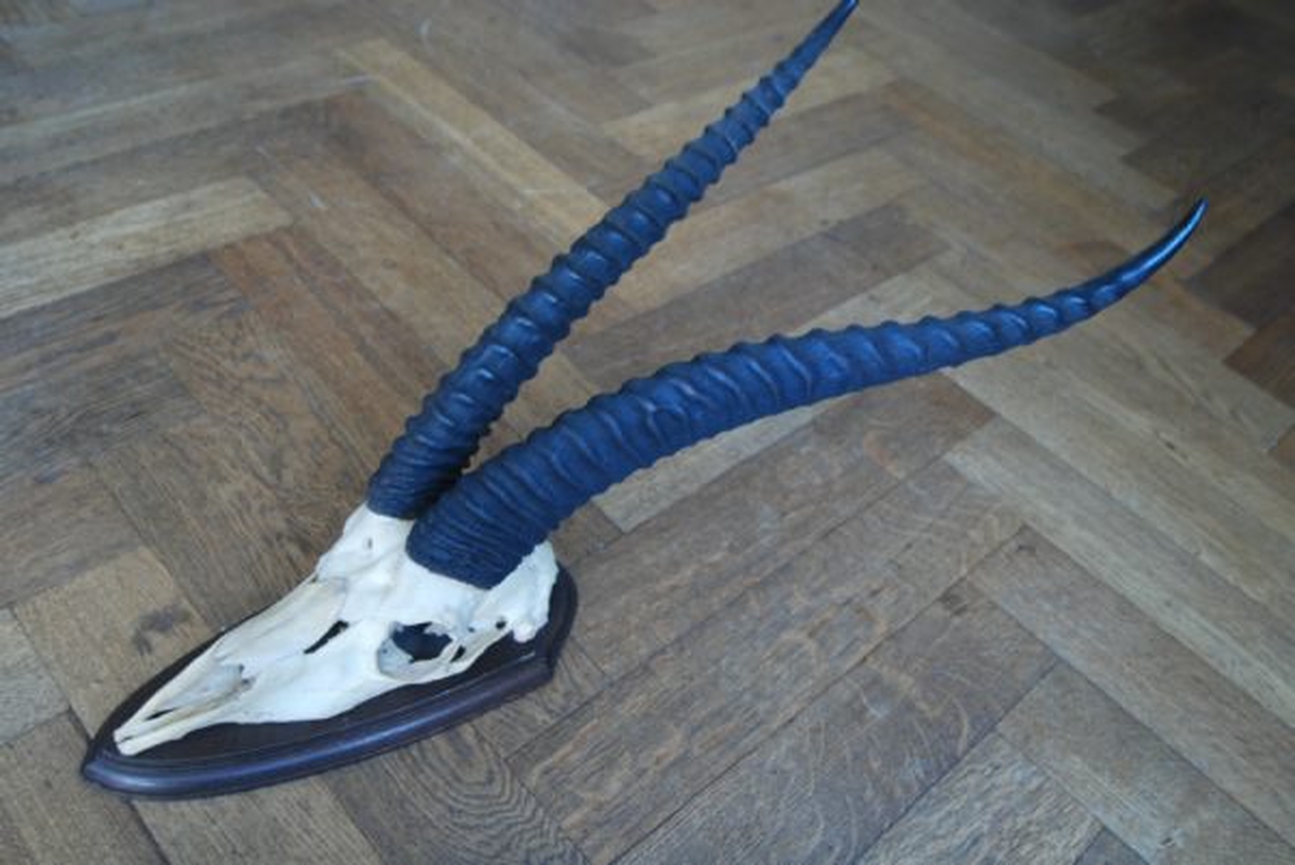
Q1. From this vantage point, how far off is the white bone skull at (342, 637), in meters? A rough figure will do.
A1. 0.86 m.

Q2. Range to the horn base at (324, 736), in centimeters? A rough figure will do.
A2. 89 cm.

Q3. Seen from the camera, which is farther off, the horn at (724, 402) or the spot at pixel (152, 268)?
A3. The spot at pixel (152, 268).

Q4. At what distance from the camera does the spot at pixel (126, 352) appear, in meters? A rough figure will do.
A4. 1.12 m.

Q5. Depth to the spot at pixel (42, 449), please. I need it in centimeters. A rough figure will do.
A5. 104 cm.

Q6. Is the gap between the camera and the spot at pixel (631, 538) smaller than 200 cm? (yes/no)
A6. Yes.

